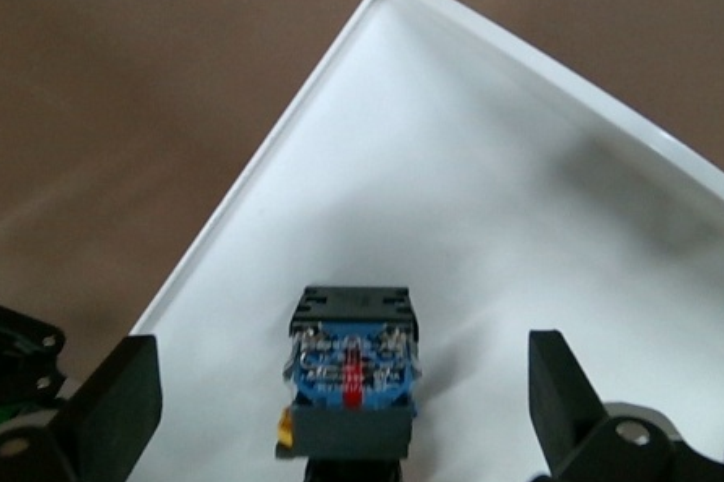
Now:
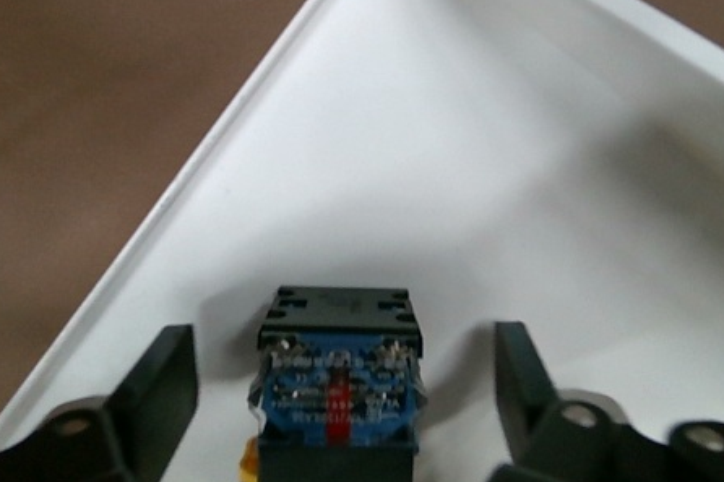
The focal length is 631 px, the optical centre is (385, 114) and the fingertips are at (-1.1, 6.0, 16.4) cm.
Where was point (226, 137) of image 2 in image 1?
[258, 169]
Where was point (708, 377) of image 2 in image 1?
[655, 357]
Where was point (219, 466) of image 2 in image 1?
[263, 428]
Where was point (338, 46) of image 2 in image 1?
[346, 91]
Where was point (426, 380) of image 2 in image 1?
[421, 358]
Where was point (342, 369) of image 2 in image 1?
[355, 350]
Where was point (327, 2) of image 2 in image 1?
[337, 59]
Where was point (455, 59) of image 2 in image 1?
[443, 100]
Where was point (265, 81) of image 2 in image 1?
[289, 124]
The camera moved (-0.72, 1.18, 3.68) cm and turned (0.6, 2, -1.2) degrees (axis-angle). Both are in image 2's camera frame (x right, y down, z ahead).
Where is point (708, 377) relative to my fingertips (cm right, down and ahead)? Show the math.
In image 1: (655, 357)
Lens distortion: small
Without the rotation = (655, 357) rotated by (-0.6, -2, 1.2) degrees = (625, 366)
Shift in x = 625 - 708 = -83 px
Pixels from centre = 625 - 385 = 240 px
Depth = (focal length * move right - pixels from centre * move ahead) / shift = (631 * (-0.72) - 240 * 3.68) / (-83) = (-454.32 - 883.2) / (-83) = -1337.52 / (-83) = 16.1 cm
Right of the camera: about 8.4 cm
Down from the camera: about 6.8 cm
Offset = (right, down, depth) - fingertips = (8.4, 6.8, 16.1) - (-1.1, 6.0, 16.4) = (9.5, 0.8, -0.3) cm
Between the fingers? no
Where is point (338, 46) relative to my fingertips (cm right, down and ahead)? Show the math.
In image 1: (346, 91)
Lens distortion: small
Without the rotation = (346, 91) rotated by (-0.6, -2, 1.2) degrees = (324, 97)
Shift in y = 97 - 46 = 51 px
Pixels from centre = 97 - 114 = -17 px
Depth = (focal length * move down - pixels from centre * move ahead) / shift = (631 * 1.18 - (-17) * 3.68) / 51 = (744.58 - (-62.56)) / 51 = 807.14 / 51 = 15.8 cm
Right of the camera = (x - centre x) * depth / focal length = (338 - 385) * 15.8 / 631 = -1.2 cm
Down from the camera = (y - centre y) * depth / focal length = (46 - 114) * 15.8 / 631 = -1.7 cm
Offset = (right, down, depth) - fingertips = (-1.2, -1.7, 15.8) - (-1.1, 6.0, 16.4) = (-0.1, -7.7, -0.6) cm
Between the fingers? no
